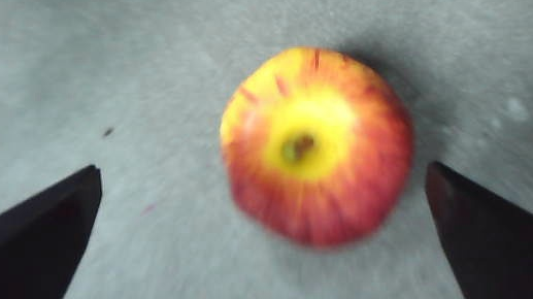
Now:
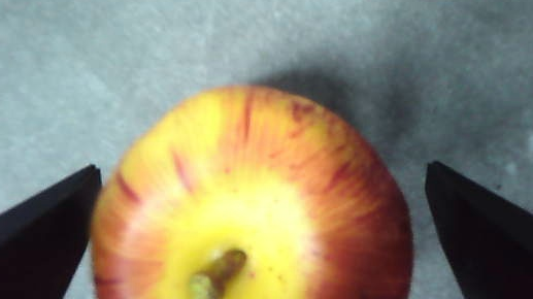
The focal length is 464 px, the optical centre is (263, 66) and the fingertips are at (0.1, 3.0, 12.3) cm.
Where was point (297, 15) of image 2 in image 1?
[345, 14]
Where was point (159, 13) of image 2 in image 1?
[250, 12]
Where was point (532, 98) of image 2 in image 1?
[512, 74]
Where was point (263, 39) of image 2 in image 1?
[321, 30]
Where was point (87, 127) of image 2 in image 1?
[199, 87]
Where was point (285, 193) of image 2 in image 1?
[337, 98]
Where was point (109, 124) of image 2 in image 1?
[214, 85]
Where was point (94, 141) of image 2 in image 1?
[203, 97]
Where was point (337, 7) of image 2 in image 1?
[374, 9]
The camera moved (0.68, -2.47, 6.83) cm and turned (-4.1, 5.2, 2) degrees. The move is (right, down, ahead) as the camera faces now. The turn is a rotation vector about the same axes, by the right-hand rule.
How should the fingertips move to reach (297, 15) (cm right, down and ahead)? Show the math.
In image 1: (345, 14)
Lens distortion: small
Without the rotation = (345, 14) rotated by (4.1, -5.2, -2) degrees = (300, -21)
Disparity in y = -21 − 15 = -36 px
Pixels from centre = -21 − 66 = -87 px
Depth = (focal length × move down − pixels from centre × move ahead) ÷ disparity = (464 × (-2.47) − (-87) × 6.83) ÷ (-36) = (-1146.08 − (-594.21)) ÷ (-36) = -551.87 ÷ (-36) = 15.3 cm
Right of the camera = (x − centre x) × depth ÷ focal length = (297 − 263) × 15.3 ÷ 464 = 1.1 cm
Down from the camera = (y − centre y) × depth ÷ focal length = (15 − 66) × 15.3 ÷ 464 = -1.7 cm
From the fingertips = (right, down, depth) − fingertips = (1.1, -1.7, 15.3) − (0.1, 3.0, 12.3) = (1.0, -4.7, 3.0) cm
Is that point where the fingertips would close? no
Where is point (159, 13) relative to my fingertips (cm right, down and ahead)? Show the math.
In image 1: (250, 12)
Lens distortion: small
Without the rotation = (250, 12) rotated by (4.1, -5.2, -2) degrees = (205, -21)
Disparity in x = 205 − 159 = 46 px
Pixels from centre = 205 − 263 = -58 px
Depth = (focal length × move right − pixels from centre × move ahead) ÷ disparity = (464 × 0.68 − (-58) × 6.83) ÷ 46 = (315.52 − (-396.14)) ÷ 46 = 711.66 ÷ 46 = 15.5 cm
Right of the camera = (x − centre x) × depth ÷ focal length = (159 − 263) × 15.5 ÷ 464 = -3.5 cm
Down from the camera = (y − centre y) × depth ÷ focal length = (13 − 66) × 15.5 ÷ 464 = -1.8 cm
From the fingertips = (right, down, depth) − fingertips = (-3.5, -1.8, 15.5) − (0.1, 3.0, 12.3) = (-3.6, -4.8, 3.2) cm
Is that point where the fingertips would close? no
